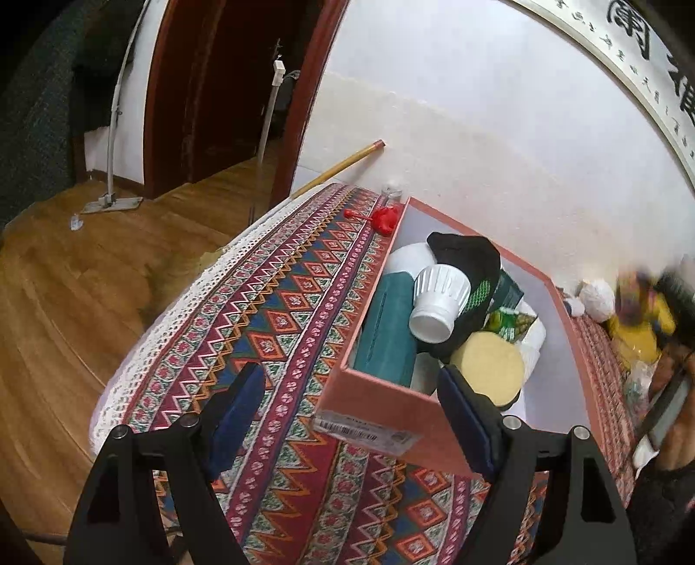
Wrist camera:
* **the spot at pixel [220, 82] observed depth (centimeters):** 99.8
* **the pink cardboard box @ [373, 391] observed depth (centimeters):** 15.5
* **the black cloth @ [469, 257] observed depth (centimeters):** 28.4
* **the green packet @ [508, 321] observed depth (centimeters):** 25.6
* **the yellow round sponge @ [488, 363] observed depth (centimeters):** 23.5
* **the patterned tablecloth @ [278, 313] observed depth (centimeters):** 31.0
